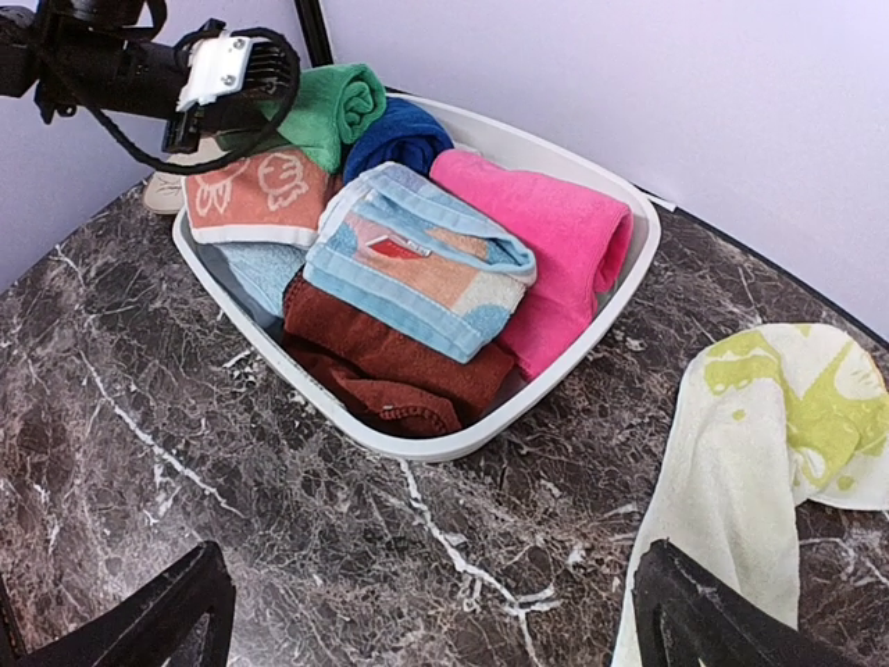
[request] Looking down the gripper's axis, how far ahead of the tips is the printed towel seen at 403,250? [millimeters]
[reply] 214
[request] Going 200 mm along the direction the fingers point: short of the green towel seen at 341,97 still? True or false?
[reply] true
[request] distance left right from fingers to the green towel seen at 341,97? [millimeters]
[reply] 65 to the left
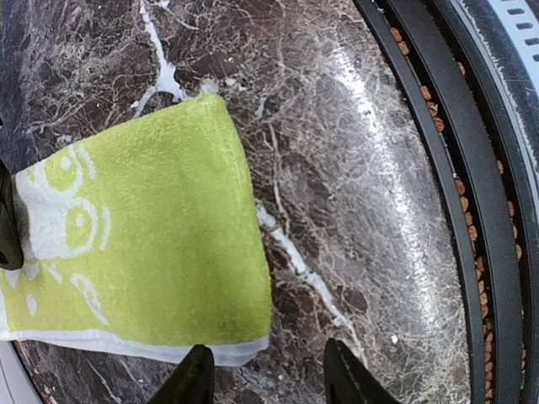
[request] Looking down the gripper's axis, how far ahead of the tips is the towel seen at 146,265? [millimeters]
[reply] 43
[request] distance left right from fingers to the towel? [millimeters]
[reply] 58 to the left
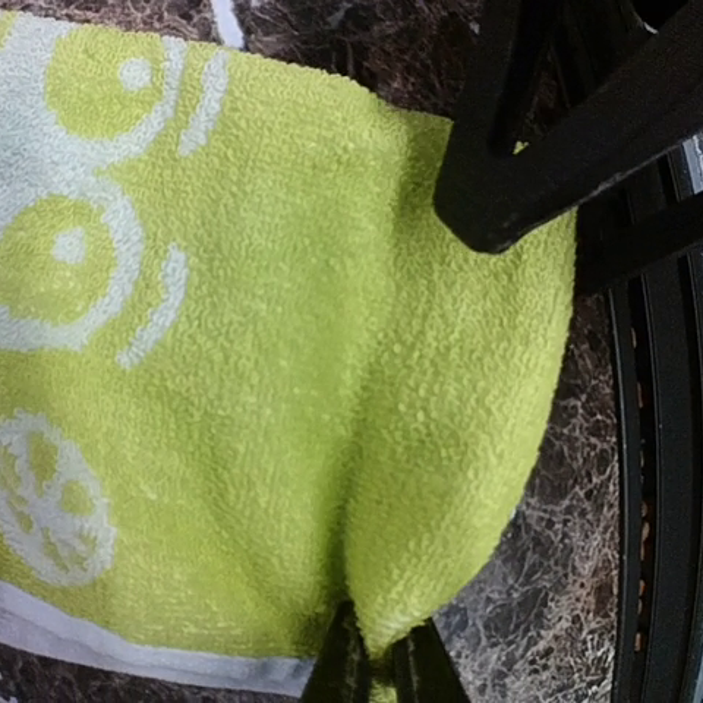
[request] Looking down the gripper's axis, how far ahead of the tips is the towel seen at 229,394? [millimeters]
[reply] 12
[request] distance left right from fingers to the towel? [millimeters]
[reply] 27 to the left
